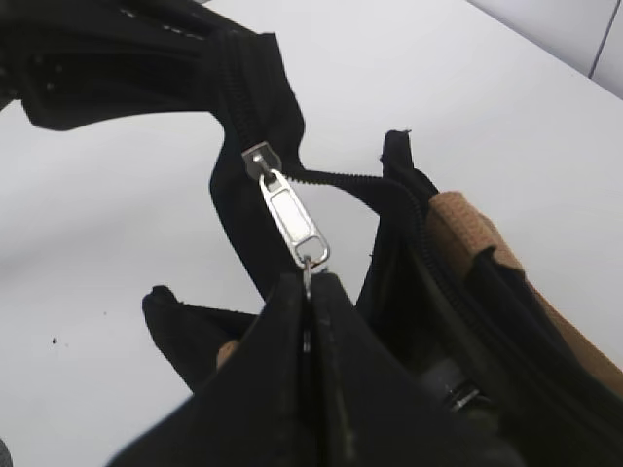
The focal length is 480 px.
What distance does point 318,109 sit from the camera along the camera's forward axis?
0.468 metres

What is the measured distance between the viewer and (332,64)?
50.0 cm

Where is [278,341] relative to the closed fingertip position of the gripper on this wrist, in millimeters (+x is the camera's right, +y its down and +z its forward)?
(-5, -3, -34)

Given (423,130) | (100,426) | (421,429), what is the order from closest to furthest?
(421,429) < (100,426) < (423,130)

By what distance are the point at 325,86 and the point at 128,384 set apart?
32.2cm

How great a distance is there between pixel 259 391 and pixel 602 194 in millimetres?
360

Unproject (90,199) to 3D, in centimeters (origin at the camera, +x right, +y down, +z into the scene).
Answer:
(-21.6, -1.5, 46.5)

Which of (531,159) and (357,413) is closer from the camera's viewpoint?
(357,413)

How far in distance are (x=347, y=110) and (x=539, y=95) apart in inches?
6.67

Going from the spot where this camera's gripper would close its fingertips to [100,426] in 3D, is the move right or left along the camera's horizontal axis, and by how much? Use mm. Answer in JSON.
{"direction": "left", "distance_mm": 147}

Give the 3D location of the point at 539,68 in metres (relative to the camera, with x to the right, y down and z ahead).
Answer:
(0.205, -0.134, 0.437)

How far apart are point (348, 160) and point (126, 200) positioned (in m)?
0.214

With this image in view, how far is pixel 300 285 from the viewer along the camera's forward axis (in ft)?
0.362

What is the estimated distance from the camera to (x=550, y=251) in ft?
1.107

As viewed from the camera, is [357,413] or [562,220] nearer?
[357,413]

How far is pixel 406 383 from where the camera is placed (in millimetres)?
74

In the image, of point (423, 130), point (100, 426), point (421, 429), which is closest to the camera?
point (421, 429)

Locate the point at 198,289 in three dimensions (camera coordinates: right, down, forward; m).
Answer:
(-0.093, 0.059, 0.383)

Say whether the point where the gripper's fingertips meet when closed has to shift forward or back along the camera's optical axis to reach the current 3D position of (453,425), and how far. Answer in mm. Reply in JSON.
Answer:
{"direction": "back", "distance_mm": 59}

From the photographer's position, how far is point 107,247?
42.8 centimetres

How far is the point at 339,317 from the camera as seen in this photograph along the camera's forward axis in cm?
9.5

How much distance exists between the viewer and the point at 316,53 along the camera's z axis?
1.687 feet

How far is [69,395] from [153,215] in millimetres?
160

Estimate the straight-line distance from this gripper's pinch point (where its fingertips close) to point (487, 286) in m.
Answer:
0.067

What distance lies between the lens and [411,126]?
16.90 inches

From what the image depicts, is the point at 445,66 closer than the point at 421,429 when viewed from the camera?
No

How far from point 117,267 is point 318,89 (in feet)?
0.836
